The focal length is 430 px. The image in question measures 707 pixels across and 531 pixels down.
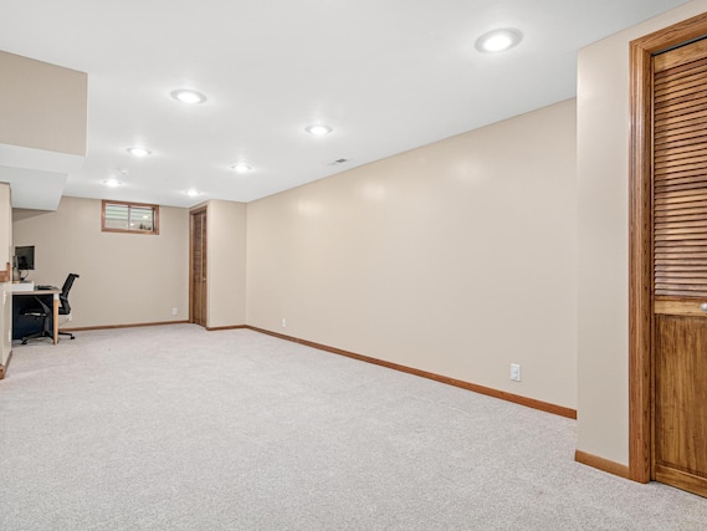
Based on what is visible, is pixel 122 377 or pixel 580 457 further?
pixel 122 377

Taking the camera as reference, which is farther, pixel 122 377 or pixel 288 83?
pixel 122 377

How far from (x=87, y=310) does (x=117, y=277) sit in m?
0.73

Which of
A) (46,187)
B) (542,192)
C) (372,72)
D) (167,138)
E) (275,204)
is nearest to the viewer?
(372,72)

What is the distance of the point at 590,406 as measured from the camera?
2.42 metres

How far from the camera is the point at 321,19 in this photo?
219cm

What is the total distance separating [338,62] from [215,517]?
2551mm

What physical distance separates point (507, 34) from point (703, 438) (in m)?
2.26

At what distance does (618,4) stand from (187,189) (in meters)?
6.03

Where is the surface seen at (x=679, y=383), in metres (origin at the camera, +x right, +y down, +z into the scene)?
(1.63, 0.59, 2.16)

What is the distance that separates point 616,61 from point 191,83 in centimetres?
262

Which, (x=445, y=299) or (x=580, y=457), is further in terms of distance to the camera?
(x=445, y=299)

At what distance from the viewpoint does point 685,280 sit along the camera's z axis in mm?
2142

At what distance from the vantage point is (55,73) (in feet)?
8.97

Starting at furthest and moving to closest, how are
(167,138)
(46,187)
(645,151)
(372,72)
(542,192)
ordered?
1. (46,187)
2. (167,138)
3. (542,192)
4. (372,72)
5. (645,151)

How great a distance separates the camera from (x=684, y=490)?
6.96ft

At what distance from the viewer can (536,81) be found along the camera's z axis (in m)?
2.91

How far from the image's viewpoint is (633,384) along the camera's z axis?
2240 mm

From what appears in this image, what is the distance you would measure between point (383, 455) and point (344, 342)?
3002mm

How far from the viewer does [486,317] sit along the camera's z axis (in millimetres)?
3783

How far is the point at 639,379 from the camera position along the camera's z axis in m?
2.22

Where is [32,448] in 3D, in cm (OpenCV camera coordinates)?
(-195, 111, 257)

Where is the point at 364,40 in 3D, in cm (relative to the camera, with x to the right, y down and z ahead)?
(6, -126, 240)
